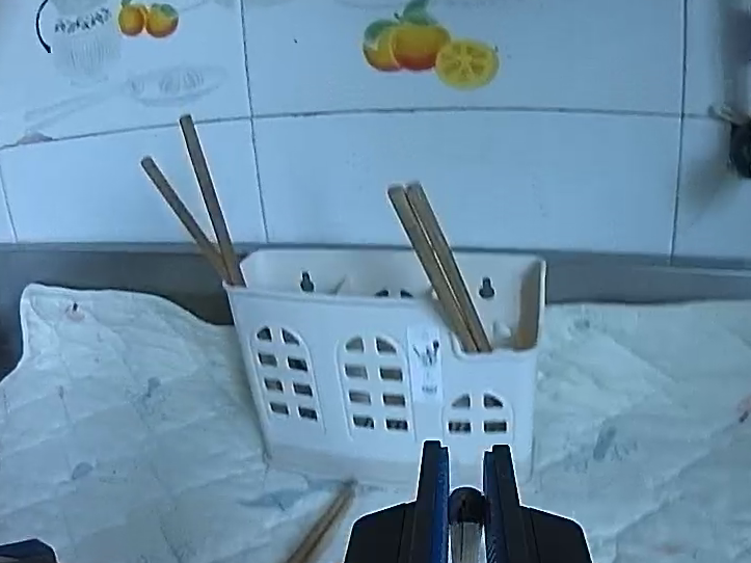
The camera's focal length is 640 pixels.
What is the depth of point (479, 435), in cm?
39.6
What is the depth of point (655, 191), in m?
0.455
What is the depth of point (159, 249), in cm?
53.6
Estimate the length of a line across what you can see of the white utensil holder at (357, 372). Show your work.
Actual size ≈ 15.6 cm
Edge pixels: (383, 482), (386, 249)
Size in pixels = √((386 − 383)² + (482 − 249)²) = 233 px
